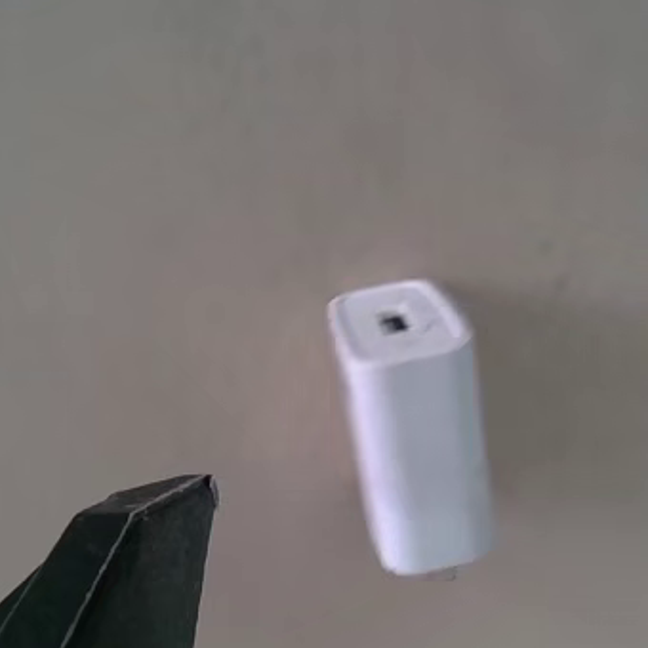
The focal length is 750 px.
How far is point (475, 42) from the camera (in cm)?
13.4
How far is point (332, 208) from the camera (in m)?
0.141
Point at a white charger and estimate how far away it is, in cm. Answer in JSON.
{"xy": [403, 342], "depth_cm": 11.9}
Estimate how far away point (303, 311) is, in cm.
14.5
